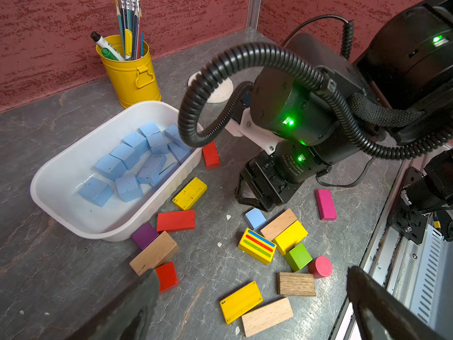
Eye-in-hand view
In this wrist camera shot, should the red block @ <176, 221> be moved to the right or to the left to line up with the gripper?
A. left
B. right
B.
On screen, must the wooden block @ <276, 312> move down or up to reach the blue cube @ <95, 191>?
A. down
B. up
B.
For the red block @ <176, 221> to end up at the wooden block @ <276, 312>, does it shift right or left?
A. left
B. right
B.
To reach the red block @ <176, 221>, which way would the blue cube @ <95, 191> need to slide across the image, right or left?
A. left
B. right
B.
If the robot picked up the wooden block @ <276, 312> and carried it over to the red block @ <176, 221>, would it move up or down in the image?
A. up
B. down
A.
